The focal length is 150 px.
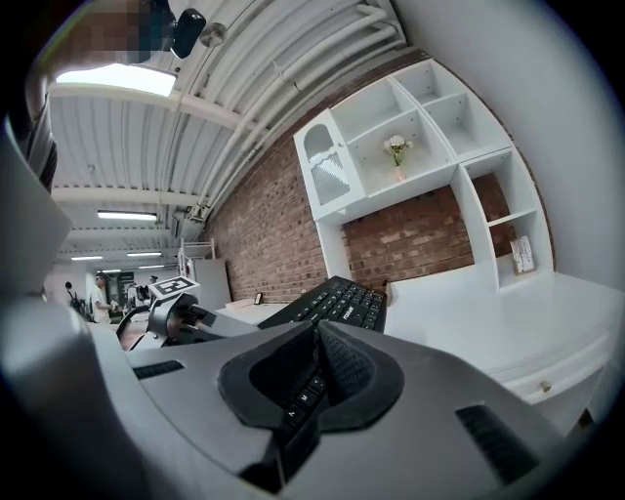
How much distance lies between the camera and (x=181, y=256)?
2564 millimetres

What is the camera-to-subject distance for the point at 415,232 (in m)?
0.762

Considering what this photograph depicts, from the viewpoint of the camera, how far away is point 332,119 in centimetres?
69.3

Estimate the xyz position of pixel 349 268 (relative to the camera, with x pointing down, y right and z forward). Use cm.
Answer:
(13.0, 22.9, 95.0)

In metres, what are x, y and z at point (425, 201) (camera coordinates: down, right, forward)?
(-0.271, 0.643, 0.717)

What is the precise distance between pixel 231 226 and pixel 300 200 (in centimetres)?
151.2

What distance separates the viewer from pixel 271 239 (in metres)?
1.557

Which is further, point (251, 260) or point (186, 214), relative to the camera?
point (186, 214)

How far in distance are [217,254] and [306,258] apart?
238.3cm

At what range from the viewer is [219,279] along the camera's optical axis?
2145 millimetres

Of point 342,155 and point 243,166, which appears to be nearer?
point 342,155

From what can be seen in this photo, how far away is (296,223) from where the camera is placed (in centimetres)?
133.2

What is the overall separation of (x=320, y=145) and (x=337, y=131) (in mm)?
124

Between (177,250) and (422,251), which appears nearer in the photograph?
(422,251)

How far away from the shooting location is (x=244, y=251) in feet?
6.383

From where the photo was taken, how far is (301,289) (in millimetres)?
1318

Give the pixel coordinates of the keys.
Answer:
(342, 298)

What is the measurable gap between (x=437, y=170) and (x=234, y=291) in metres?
2.743
